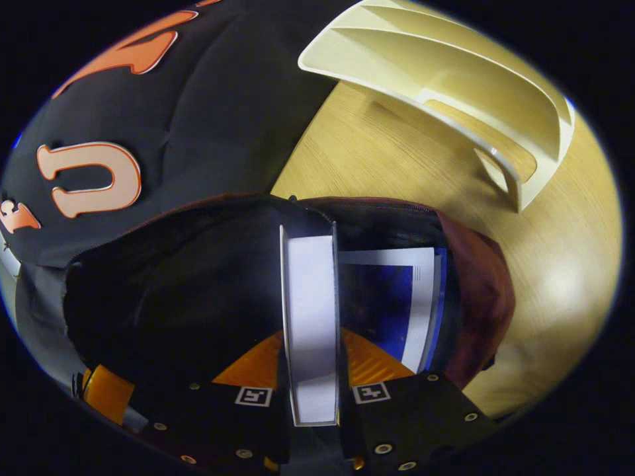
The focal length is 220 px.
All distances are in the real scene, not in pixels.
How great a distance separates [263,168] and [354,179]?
267 mm

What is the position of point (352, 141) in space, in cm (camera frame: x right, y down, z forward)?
(7.1, -21.8, 37.9)

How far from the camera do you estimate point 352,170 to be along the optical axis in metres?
0.377

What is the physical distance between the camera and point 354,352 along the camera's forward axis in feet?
0.346

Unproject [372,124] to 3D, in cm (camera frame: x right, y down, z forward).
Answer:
(10.5, -23.8, 33.3)

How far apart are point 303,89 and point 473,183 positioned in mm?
406

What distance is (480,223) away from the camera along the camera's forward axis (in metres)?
0.198

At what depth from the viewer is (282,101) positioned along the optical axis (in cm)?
37.7

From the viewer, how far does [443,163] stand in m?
0.234

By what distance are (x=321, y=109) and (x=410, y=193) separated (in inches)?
14.87

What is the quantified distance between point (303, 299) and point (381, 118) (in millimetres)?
367

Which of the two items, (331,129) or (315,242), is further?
(331,129)

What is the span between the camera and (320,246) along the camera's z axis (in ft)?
0.428

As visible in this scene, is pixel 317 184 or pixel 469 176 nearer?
pixel 469 176

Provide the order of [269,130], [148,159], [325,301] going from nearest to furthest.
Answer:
[325,301] → [148,159] → [269,130]

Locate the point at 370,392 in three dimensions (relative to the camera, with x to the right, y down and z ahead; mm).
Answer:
(23, 69, 61)

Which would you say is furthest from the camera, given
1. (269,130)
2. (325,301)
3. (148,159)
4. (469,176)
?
(269,130)

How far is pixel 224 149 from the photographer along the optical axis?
0.412 meters

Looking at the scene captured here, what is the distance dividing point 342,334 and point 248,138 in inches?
19.21

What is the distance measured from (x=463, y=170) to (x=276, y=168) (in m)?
0.464

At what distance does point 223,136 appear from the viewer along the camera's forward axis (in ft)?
1.283

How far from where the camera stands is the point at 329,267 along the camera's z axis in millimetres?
128

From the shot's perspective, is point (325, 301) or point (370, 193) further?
point (370, 193)
